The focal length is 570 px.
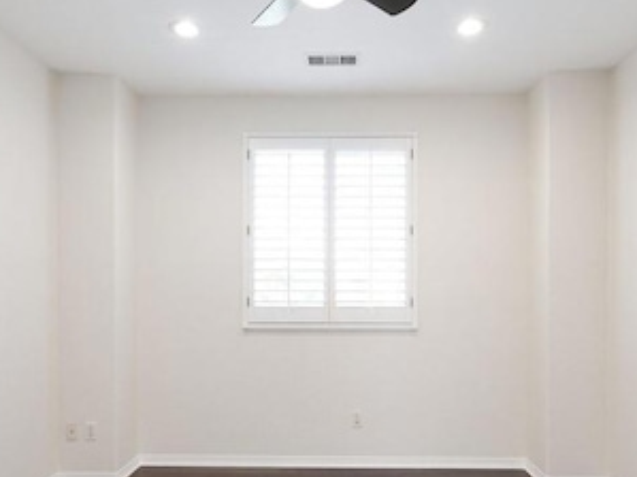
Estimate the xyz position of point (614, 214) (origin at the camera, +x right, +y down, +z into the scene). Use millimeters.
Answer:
(1892, -139, 3691)

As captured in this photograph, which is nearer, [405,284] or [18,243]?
[18,243]

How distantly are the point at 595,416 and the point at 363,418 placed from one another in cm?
156

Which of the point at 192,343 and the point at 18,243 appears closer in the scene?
the point at 18,243

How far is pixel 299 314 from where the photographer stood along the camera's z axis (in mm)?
4171

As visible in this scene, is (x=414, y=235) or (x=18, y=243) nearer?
(x=18, y=243)

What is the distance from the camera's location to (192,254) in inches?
167

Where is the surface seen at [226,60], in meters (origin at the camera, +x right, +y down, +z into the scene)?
(-0.57, -1.08, 3.69)

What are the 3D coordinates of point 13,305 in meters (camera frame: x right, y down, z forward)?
(-1.76, 0.40, 3.30)

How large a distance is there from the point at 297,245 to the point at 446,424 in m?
1.70

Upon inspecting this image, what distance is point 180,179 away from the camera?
4.29m

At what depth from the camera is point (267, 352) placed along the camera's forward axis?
415cm

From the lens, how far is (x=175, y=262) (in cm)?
423

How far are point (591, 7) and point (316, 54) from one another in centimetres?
151

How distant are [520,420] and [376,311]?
1313 millimetres

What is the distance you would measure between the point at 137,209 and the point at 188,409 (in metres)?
1.52

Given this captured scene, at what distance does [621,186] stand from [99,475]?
3864 mm

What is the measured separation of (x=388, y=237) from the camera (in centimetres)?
420

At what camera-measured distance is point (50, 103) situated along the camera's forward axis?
12.6 ft

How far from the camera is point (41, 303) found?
11.8 feet

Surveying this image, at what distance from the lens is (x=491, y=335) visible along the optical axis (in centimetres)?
410
